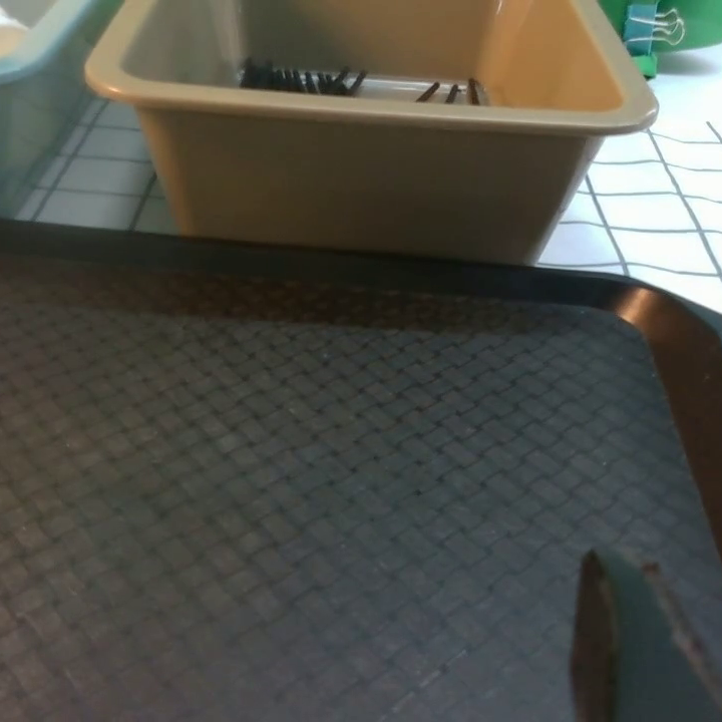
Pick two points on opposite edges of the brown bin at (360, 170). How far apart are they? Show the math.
Physical size ≈ 19.8 cm
Edges: (143, 132), (633, 132)
Size in the image = 633 - 143 = 490 px
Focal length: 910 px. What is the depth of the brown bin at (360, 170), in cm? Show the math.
Depth = focal length · physical size / size in the image = 910 · 19.8 / 490 = 36.8 cm
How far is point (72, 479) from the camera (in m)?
0.313
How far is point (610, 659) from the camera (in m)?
0.089
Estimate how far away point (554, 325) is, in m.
0.405
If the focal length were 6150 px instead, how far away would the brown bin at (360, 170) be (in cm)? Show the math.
Depth = focal length · physical size / size in the image = 6150 · 19.8 / 490 = 248.5 cm
